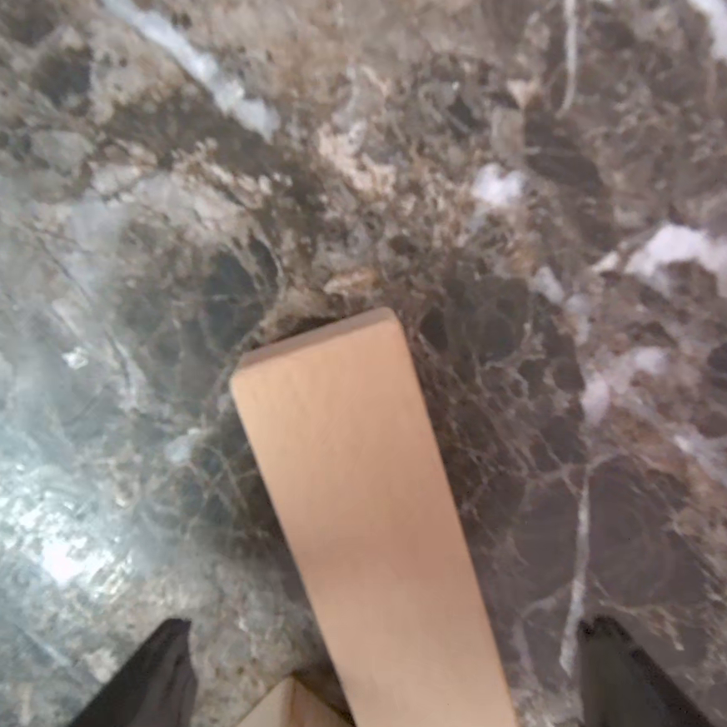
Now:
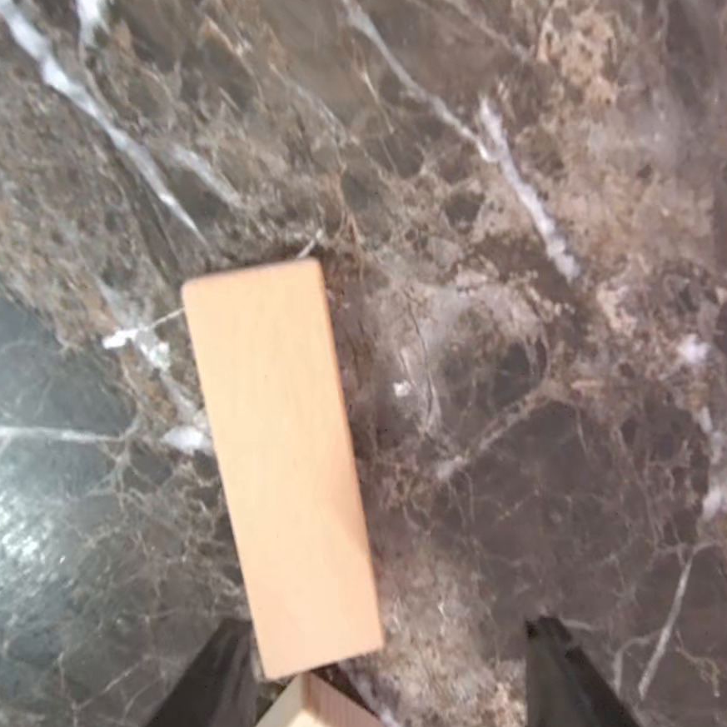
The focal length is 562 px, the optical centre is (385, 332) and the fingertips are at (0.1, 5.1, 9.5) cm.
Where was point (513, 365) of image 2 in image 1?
[227, 285]
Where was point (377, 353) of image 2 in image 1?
[21, 319]
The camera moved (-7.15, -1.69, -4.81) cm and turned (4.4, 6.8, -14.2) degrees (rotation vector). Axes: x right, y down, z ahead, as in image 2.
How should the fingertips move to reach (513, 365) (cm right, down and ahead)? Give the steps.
Match in image 1: (227, 285)
Lens distortion: small
Corrected for the turn = (227, 285) rotated by (-4.4, -6.8, 14.2) degrees = (166, 280)
Parallax in x = 166 − 513 = -347 px
Pixels from centre = 166 − 385 = -219 px
Depth = (focal length × move right − pixels from centre × move ahead) / parallax = (562 × (-7.15) − (-219) × (-4.81)) / (-347) = (-4018.3 − 1053.39) / (-347) = -5071.69 / (-347) = 14.6 cm
Right of the camera = (x − centre x) × depth / focal length = (513 − 385) × 14.6 / 562 = 3.3 cm
Down from the camera = (y − centre y) × depth / focal length = (365 − 332) × 14.6 / 562 = 0.9 cm
Offset = (right, down, depth) − fingertips = (3.3, 0.9, 14.6) − (0.1, 5.1, 9.5) = (3.2, -4.2, 5.1) cm
Would closing now pinch that exact spot? no
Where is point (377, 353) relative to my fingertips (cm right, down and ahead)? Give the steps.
Match in image 1: (21, 319)
Lens distortion: small
Corrected for the turn = (21, 319) rotated by (-4.4, -6.8, 14.2) degrees = (-69, 257)
Parallax in x = -69 − 377 = -446 px
Pixels from centre = -69 − 385 = -454 px
Depth = (focal length × move right − pixels from centre × move ahead) / parallax = (562 × (-7.15) − (-454) × (-4.81)) / (-446) = (-4018.3 − 2183.74) / (-446) = -6202.04 / (-446) = 13.9 cm
Right of the camera = (x − centre x) × depth / focal length = (377 − 385) × 13.9 / 562 = -0.2 cm
Down from the camera = (y − centre y) × depth / focal length = (353 − 332) × 13.9 / 562 = 0.5 cm
Offset = (right, down, depth) − fingertips = (-0.2, 0.5, 13.9) − (0.1, 5.1, 9.5) = (-0.3, -4.6, 4.4) cm
Would closing now pinch that exact spot? no
